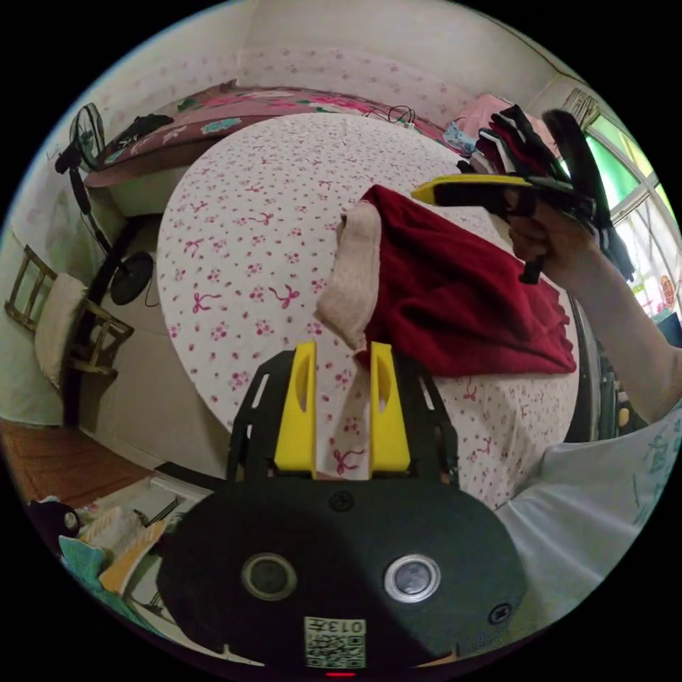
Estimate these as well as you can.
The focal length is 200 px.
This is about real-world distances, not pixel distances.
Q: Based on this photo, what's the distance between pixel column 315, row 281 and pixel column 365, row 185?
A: About 261 mm
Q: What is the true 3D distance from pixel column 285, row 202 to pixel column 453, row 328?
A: About 309 mm
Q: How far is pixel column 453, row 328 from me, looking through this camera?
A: About 243 mm
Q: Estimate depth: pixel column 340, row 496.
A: About 48 mm
